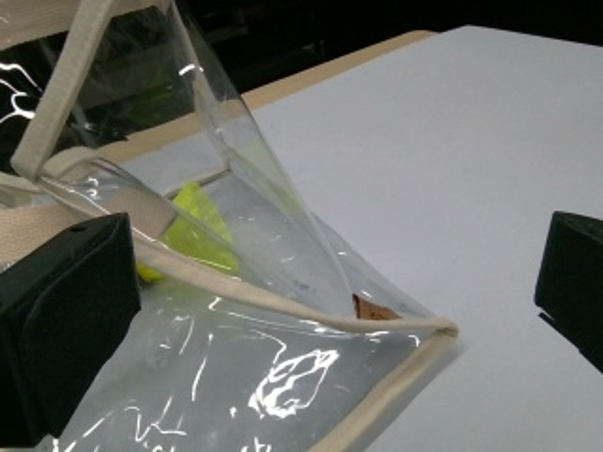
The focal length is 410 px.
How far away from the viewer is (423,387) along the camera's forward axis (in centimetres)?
20.2

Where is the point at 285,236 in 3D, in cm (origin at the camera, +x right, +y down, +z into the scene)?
(-1.1, 0.8, 29.6)

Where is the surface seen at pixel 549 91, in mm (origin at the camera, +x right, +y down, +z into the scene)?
(273, -149, 443)

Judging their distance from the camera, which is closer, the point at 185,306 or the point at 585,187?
the point at 185,306

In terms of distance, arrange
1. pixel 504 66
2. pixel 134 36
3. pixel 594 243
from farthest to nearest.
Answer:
pixel 504 66, pixel 134 36, pixel 594 243

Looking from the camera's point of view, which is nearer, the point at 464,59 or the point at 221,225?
the point at 221,225

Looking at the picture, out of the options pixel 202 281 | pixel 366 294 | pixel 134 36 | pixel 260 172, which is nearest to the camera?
pixel 202 281

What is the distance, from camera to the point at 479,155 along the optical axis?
0.359 metres

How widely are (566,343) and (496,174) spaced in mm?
163

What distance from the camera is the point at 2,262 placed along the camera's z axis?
0.179 metres

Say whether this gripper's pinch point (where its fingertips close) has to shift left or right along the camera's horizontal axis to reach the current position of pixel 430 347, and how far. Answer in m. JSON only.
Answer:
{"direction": "right", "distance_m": 0.054}

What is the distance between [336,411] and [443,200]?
18.9cm

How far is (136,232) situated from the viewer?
0.166 metres

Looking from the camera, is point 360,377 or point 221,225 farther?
point 221,225

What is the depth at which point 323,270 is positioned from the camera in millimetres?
268

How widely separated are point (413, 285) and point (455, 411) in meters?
0.080

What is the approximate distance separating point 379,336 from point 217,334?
0.091 metres

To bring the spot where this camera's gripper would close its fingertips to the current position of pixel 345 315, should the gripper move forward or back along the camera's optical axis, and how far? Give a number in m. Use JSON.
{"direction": "forward", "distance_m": 0.087}

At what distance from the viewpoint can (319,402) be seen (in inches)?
7.66

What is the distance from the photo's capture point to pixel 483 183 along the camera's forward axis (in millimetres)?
326

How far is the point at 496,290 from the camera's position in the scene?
0.799 feet

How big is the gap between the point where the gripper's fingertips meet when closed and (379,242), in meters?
0.179

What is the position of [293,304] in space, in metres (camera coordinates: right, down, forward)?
(-0.004, 0.033, 0.175)

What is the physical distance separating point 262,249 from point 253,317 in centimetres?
6.0

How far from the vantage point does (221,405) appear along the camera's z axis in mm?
201

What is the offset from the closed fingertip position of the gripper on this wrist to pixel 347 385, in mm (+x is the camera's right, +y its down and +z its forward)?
(11, 76, 87)

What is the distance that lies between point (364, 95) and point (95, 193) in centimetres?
37.2
